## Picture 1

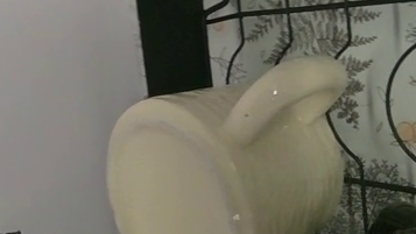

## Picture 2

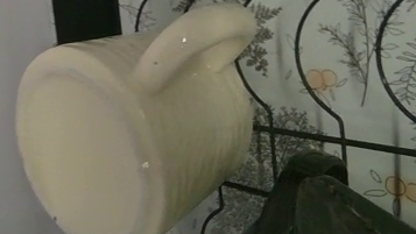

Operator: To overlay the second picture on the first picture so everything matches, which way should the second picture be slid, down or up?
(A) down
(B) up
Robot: (A) down
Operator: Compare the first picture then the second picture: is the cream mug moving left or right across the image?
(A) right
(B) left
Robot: (B) left
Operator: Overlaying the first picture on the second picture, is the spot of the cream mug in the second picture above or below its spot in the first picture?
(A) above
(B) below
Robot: (A) above
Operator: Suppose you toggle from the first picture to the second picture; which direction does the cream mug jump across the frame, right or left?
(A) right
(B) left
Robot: (B) left
